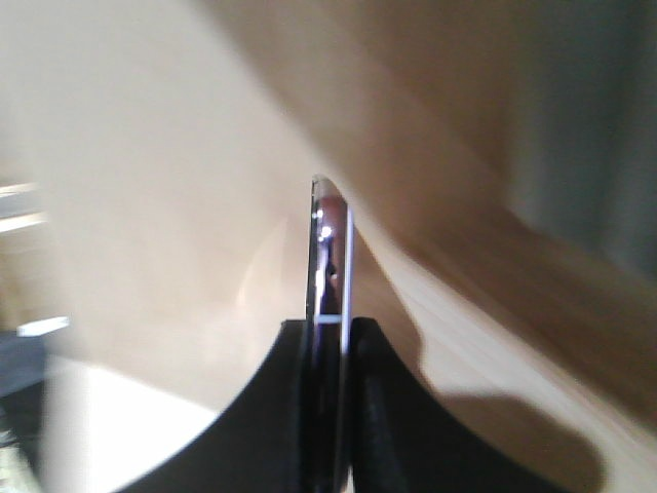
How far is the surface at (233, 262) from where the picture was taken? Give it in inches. Approx. 11 in
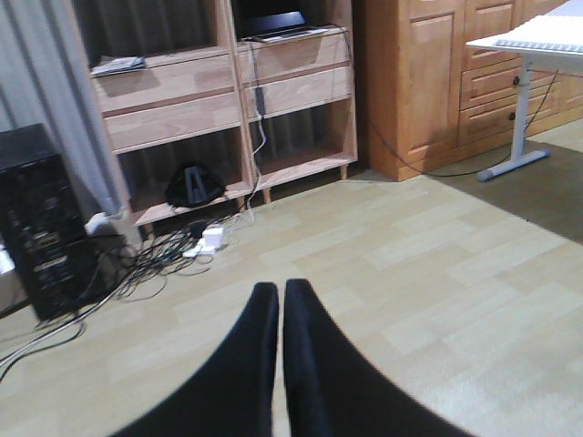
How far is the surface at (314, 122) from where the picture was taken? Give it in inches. Approx. 102 in
